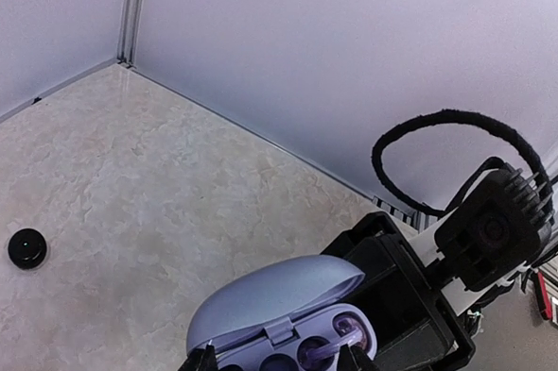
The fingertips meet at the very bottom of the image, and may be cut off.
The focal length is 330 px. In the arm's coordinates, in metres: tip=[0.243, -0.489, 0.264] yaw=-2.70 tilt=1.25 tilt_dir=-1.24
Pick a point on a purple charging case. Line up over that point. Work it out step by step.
Purple charging case: at (259, 321)
Spot straight below the gripper: (272, 365)
Offset right in the image ≈ -0.008 m
Offset up in the image ≈ 0.008 m
Image right, in the arm's axes = (cos(yaw), sin(yaw)) = (cos(-2.70), sin(-2.70)) = (-0.904, -0.427)
Image up, in the arm's axes = (-sin(yaw), cos(yaw)) = (0.427, -0.904)
Move = offset right × image right + offset up × image up = -0.008 × (-0.904, -0.427) + 0.008 × (0.427, -0.904) = (0.011, -0.004) m
New position = tip + move = (0.243, -0.489) + (0.011, -0.004) = (0.254, -0.493) m
Distance to move = √(0.011² + (-0.004)²) = 0.012 m
Lined up already (within 0.02 m)? 0.012 < 0.02, so yes
